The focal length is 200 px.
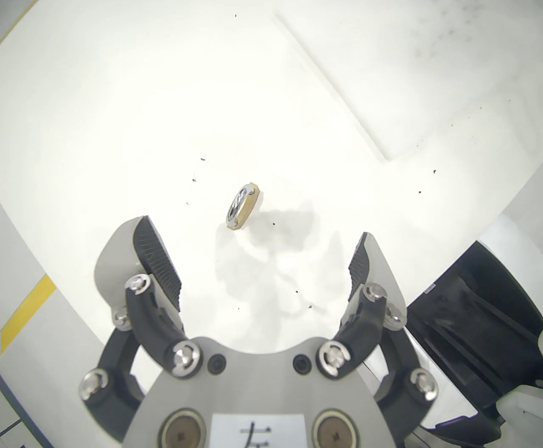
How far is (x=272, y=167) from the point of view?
207 millimetres

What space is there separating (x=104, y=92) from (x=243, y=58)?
0.16 m

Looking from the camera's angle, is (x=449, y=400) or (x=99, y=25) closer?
(x=99, y=25)

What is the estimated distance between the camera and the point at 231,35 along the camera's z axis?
202mm

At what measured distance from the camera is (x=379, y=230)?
20.7 cm

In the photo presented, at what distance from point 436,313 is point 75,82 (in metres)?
0.94

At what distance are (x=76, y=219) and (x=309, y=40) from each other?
31.7 centimetres

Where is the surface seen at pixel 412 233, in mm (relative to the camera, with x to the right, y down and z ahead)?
(155, 9, 206)

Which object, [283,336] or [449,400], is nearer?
[283,336]

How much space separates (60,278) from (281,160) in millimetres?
284

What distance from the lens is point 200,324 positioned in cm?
21.9

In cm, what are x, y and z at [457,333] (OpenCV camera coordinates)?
(61.6, 34.8, 59.8)

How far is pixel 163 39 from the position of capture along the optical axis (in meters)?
0.20

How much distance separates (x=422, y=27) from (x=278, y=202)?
0.24 meters

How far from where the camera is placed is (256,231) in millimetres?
211

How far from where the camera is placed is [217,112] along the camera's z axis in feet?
0.68

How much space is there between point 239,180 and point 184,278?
0.393 ft

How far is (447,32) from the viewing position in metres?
0.19

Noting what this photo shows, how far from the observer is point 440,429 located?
534 millimetres

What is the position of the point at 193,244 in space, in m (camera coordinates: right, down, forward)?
(-0.075, 0.020, 0.214)
